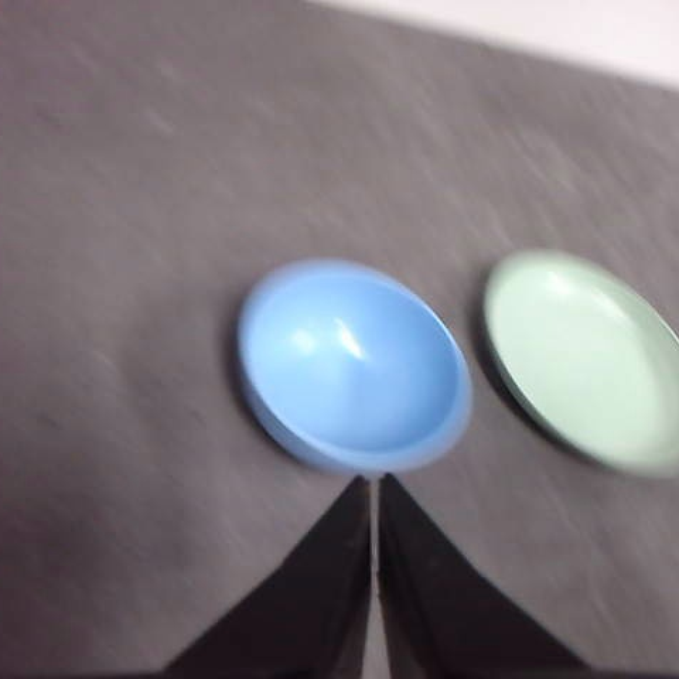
Given the bowl at 354,362 and the plate at 599,361, the closer one to the gripper is the bowl.
